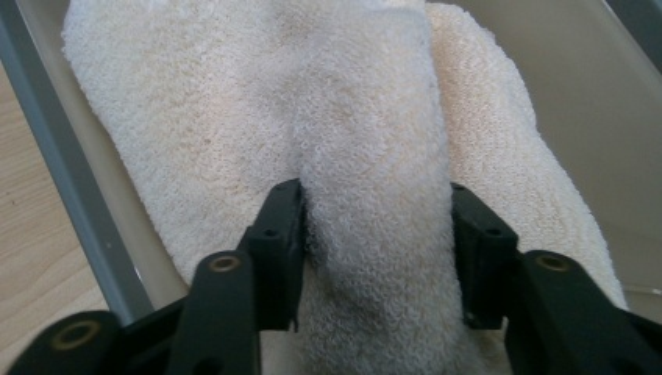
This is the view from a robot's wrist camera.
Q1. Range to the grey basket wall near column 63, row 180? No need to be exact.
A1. 4in

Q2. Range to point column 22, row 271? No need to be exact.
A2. 7in

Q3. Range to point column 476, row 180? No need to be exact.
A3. 4in

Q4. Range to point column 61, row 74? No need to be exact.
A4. 4in

